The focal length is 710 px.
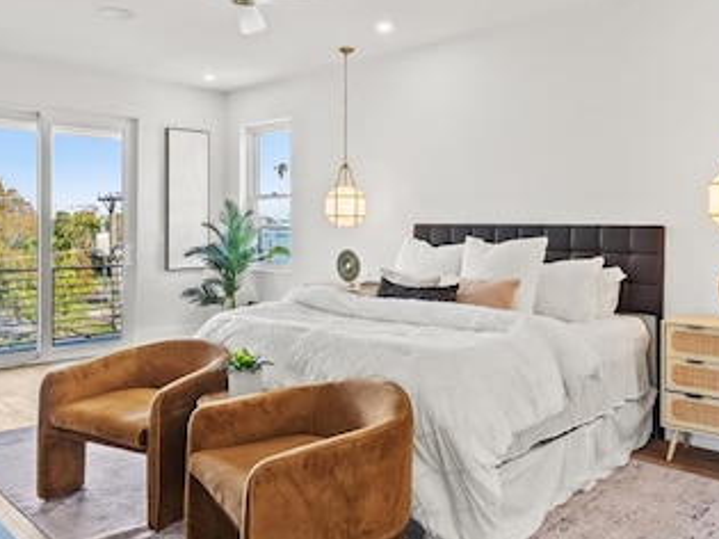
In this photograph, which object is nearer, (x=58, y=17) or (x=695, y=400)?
(x=695, y=400)

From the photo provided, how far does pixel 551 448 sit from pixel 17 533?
2261 millimetres

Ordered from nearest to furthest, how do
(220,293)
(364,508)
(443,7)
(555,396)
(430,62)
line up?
(364,508) < (555,396) < (443,7) < (430,62) < (220,293)

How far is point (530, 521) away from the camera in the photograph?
2.96 meters

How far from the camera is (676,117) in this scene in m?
4.15

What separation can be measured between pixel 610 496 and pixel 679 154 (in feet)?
6.66

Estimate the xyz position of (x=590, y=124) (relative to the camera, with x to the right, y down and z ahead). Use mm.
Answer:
(1487, -943, 4555)

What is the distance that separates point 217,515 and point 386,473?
77 cm

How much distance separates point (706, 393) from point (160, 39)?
429 cm

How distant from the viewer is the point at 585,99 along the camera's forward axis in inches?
180

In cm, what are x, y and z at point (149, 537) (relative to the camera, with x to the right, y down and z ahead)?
(-84, 106, 289)

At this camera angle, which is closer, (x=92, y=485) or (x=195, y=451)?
(x=195, y=451)

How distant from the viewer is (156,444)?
283cm

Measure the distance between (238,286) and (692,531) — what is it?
4.78m

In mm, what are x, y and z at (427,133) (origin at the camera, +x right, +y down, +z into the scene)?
(537, -1075, 5528)

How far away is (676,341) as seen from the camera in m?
3.78

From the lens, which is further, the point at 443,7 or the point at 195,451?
the point at 443,7

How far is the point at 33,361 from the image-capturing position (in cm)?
609

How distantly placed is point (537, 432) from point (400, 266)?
227 cm

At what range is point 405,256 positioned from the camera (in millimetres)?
5168

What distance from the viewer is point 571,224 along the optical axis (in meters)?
4.66

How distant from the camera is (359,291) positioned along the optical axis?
191 inches

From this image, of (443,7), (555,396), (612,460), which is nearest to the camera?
(555,396)
